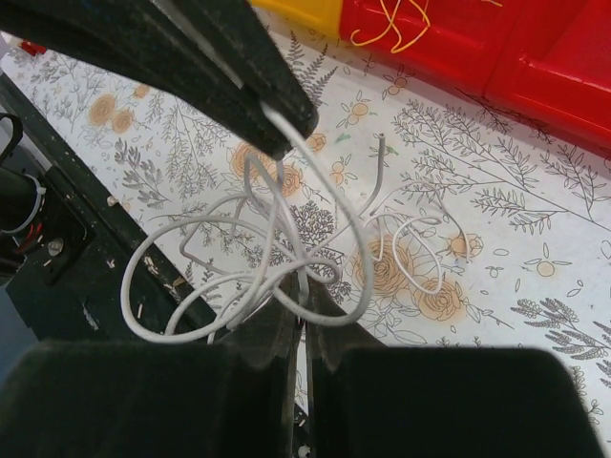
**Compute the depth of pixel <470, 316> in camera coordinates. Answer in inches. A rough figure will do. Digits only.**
9

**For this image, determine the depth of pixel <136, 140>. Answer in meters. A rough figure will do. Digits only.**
0.38

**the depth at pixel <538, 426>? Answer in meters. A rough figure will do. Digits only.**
0.03

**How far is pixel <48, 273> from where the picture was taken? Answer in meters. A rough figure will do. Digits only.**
0.37

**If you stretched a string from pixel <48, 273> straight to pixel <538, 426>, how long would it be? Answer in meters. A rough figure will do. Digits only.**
0.44

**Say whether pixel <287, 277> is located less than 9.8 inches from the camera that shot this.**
Yep.

